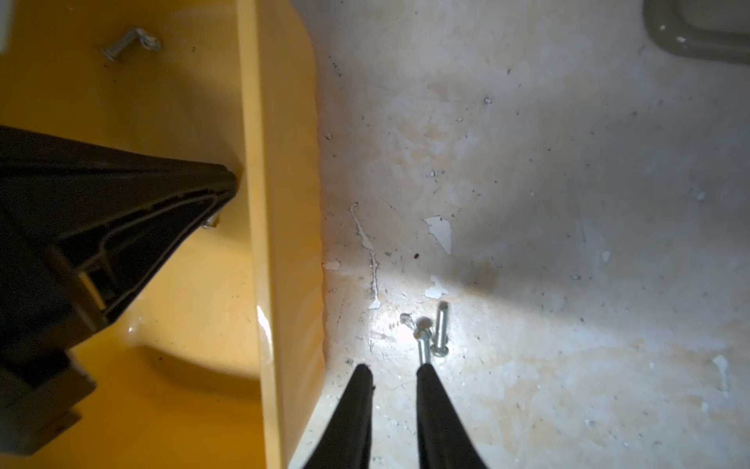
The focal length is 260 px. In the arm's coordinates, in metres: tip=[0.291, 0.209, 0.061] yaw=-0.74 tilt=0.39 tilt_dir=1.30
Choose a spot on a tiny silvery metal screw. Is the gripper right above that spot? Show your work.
Tiny silvery metal screw: at (438, 347)
Where the gripper would land: (404, 319)
Gap right in the picture ≈ 0.018 m
Gap up in the picture ≈ -0.014 m
Picture right, in the arm's axes = (cos(yaw), sin(yaw)) = (cos(-0.74), sin(-0.74)) = (0.738, -0.674)
Picture up, in the arm's axes = (-sin(yaw), cos(yaw)) = (0.674, 0.738)
Move = gap right * picture right + gap up * picture up = 0.018 * (0.738, -0.674) + (-0.014) * (0.674, 0.738) = (0.004, -0.022) m
New position = tip + move = (0.291, 0.209) + (0.004, -0.022) = (0.295, 0.187) m
Distance to move = sqrt(0.004^2 + (-0.022)^2) = 0.022 m
Lined up (within 0.02 m)? 0.022 >= 0.02, so no
